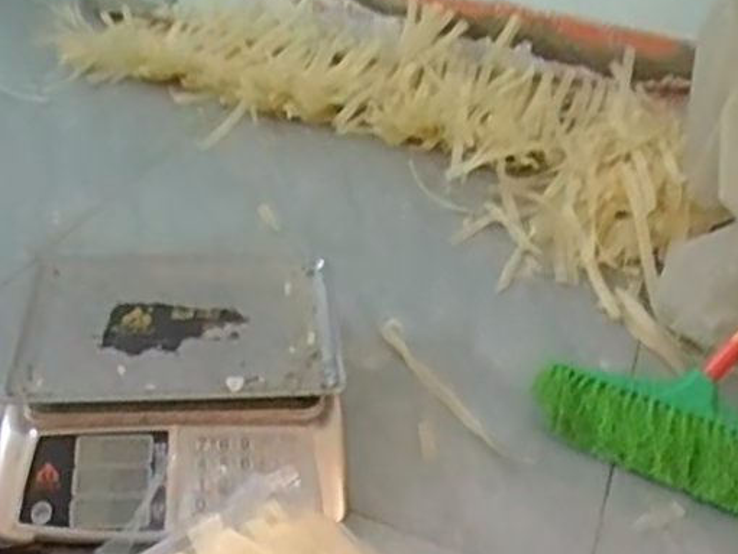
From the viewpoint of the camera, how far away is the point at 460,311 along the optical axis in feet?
4.15

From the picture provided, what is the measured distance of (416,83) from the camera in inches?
65.24

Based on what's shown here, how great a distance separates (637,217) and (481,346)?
0.36 m

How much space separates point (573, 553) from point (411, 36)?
1.14 meters

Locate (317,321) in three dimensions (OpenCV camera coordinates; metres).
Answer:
(-0.058, 0.051, 1.027)

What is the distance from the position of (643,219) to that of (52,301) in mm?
849

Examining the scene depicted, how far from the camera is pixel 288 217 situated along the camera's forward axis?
4.712ft

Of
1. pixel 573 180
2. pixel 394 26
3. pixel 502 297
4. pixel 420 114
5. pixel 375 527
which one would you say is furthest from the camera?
pixel 394 26

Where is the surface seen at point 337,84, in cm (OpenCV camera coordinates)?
(-5.7, -35.3, 166.0)

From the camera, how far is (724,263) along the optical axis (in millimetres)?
1109

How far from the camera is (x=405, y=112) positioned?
1.59 meters

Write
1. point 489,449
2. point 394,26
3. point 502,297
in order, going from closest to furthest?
point 489,449 → point 502,297 → point 394,26

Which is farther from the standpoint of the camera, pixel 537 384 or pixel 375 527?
pixel 537 384

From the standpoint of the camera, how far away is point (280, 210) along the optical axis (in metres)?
1.44

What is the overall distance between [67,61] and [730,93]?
122.0 cm

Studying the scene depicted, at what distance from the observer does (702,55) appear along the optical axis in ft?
3.76

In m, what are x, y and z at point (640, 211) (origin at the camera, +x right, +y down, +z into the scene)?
(0.413, -0.099, 1.372)

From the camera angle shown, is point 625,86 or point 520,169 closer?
point 520,169

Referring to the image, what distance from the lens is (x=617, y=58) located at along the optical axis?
170.7 cm

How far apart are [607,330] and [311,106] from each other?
66.4 centimetres

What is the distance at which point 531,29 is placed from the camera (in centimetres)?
174.3

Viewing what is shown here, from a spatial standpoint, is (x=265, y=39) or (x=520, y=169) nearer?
(x=520, y=169)

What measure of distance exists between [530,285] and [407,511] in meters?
0.47
